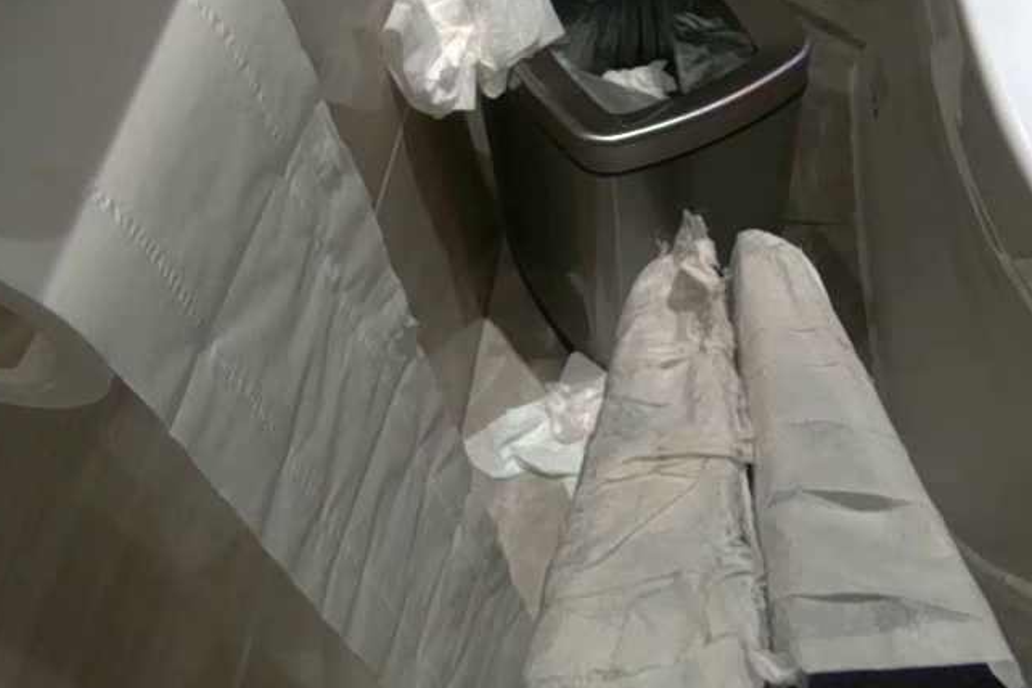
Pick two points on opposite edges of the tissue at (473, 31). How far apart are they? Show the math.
True size ~ 10.7 cm
Opposite edges: (386, 62), (549, 5)
Size in pixels = sqrt((549 - 386)**2 + (62 - 5)**2) = 173 px
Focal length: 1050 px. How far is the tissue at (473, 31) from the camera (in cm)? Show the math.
Depth = focal length * true size / size in pixels = 1050 * 10.7 / 173 = 64.9 cm
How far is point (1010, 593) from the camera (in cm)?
76.4
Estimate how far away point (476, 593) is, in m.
0.509
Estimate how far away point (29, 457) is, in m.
0.327
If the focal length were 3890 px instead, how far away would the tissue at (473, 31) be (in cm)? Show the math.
Depth = focal length * true size / size in pixels = 3890 * 10.7 / 173 = 240.6 cm
